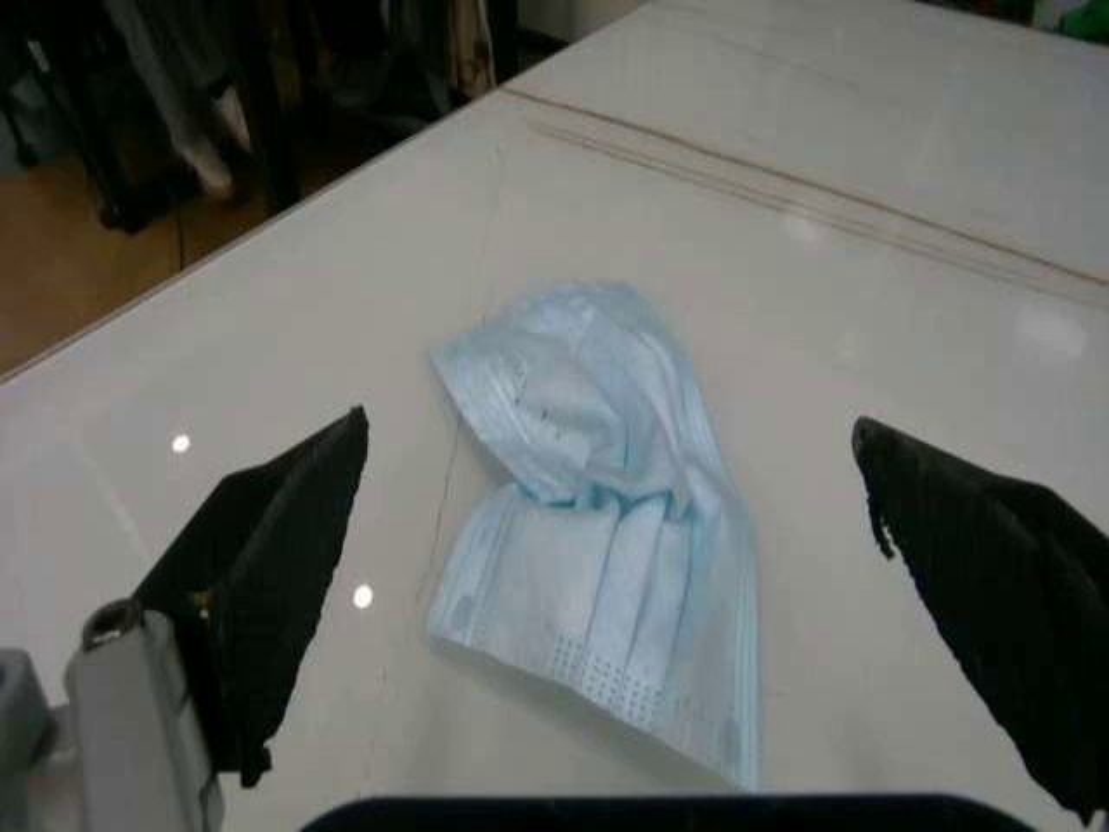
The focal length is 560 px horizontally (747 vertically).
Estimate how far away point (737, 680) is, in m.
0.155
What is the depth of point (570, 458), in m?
0.197
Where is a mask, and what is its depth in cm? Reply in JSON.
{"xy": [602, 572], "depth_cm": 17.3}
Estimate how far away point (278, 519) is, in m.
0.083
